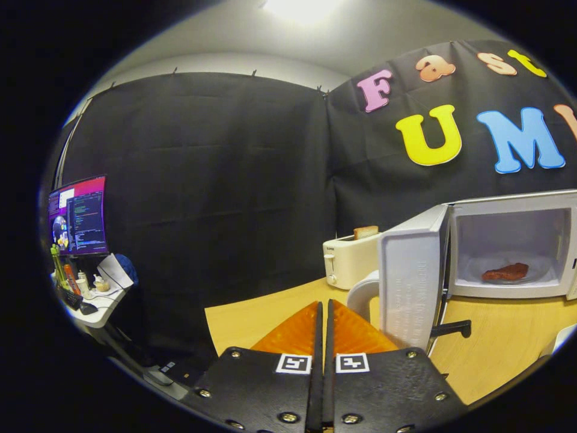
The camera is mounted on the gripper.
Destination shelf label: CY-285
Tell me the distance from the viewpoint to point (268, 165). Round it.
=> approx. 0.98 m
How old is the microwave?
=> The photo can't show how old the microwave is.
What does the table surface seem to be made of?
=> It seems to be made of wood or a wood-look laminate.
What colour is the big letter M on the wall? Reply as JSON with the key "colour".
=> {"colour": "blue"}
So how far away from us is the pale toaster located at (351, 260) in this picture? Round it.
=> approx. 0.52 m
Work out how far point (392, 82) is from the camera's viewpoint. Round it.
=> approx. 0.72 m
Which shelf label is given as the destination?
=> The destination shelf label is CY-285.
